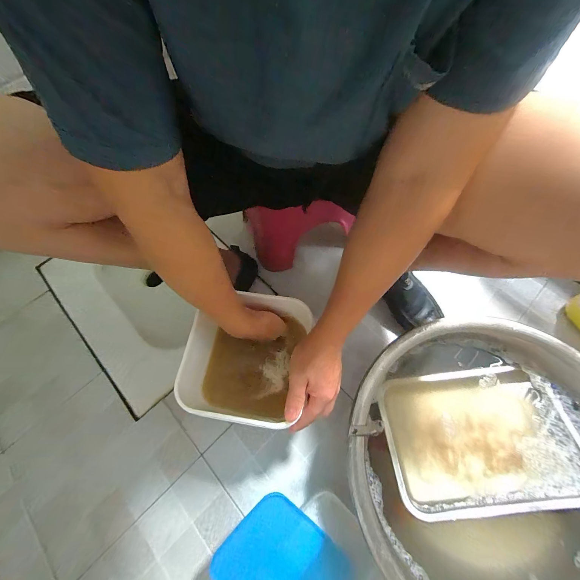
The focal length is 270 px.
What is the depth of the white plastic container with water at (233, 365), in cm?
46.8
